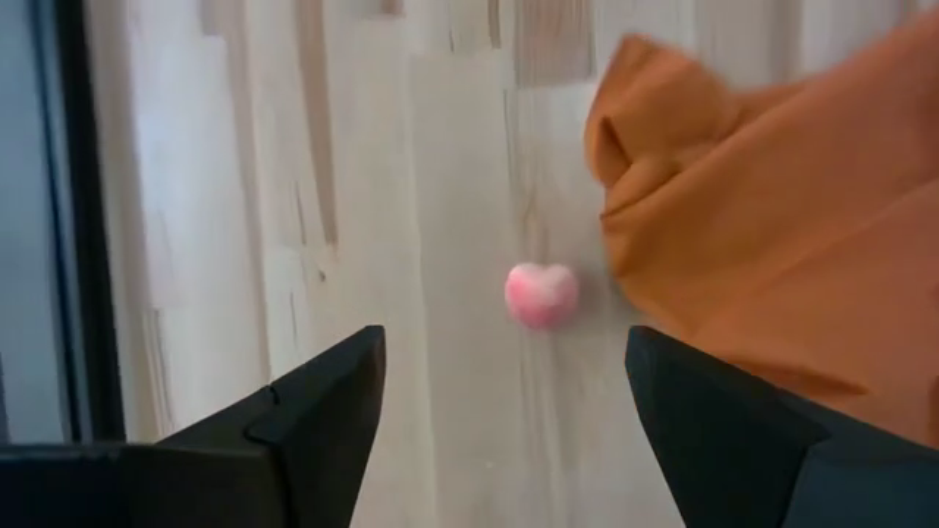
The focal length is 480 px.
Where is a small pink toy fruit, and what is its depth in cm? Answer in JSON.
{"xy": [543, 288], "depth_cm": 20.4}
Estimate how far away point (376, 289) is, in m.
0.247
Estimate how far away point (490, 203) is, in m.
0.236
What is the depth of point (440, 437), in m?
0.244
